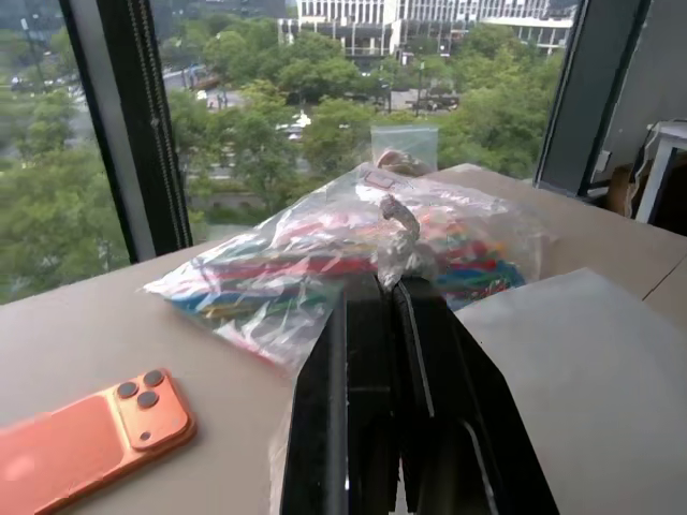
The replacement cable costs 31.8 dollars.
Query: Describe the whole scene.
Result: A black gripper reaches over a beige surface beside large windows, with a clear plastic bag of colorful items in front of it. An orange phone lies face down on the left, and a pale sheet lies on the right. Outside are green trees, parked vehicles and a large pale building.
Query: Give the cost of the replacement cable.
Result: 31.8 dollars
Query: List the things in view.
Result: A black gripper, a plastic bag of colorful items, a smaller clear bag, an orange phone, a pale sheet, windows, trees, vehicles and a building.
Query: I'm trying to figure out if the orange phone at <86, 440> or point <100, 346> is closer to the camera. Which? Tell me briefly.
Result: The orange phone at <86, 440> is closest.
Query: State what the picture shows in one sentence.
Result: A black gripper is at a clear plastic bag of colorful items on a beige surface by a window, with an orange phone nearby.
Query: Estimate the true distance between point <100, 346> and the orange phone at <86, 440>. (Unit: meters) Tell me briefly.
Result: My estimate is 0.101 metres.
